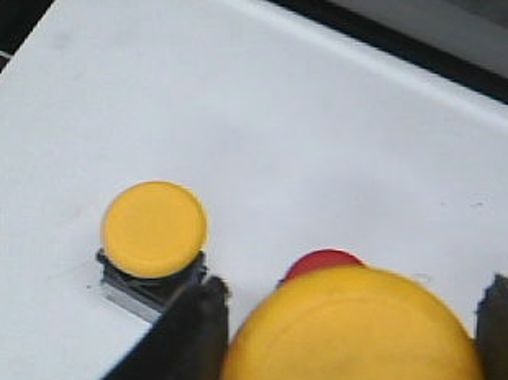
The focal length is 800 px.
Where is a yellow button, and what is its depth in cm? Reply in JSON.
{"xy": [154, 225], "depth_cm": 30.0}
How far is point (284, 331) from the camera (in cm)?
11.0
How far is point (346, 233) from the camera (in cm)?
39.6
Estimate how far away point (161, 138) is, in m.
0.400
